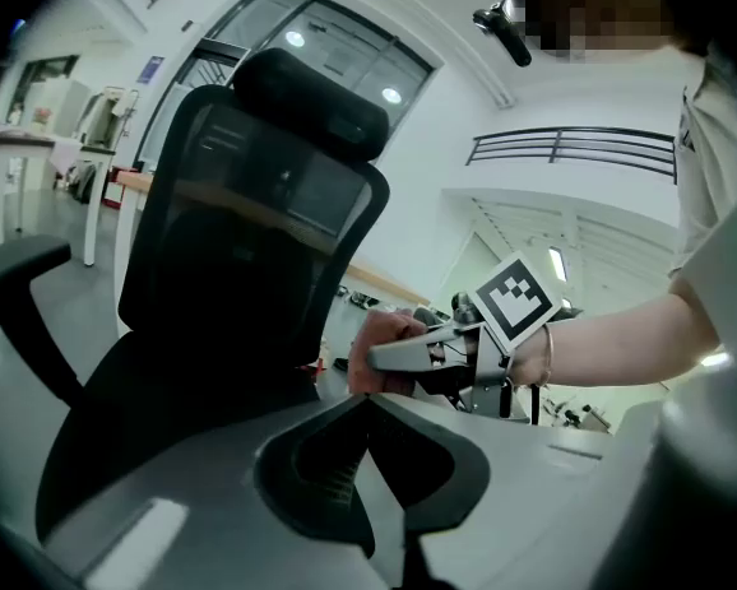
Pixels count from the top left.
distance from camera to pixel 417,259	340 centimetres
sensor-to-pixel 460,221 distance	341 centimetres
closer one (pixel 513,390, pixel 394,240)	Pixel 513,390
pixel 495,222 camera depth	351 centimetres
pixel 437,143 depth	263 centimetres
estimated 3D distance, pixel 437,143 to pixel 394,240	182 centimetres
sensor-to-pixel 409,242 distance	320 centimetres
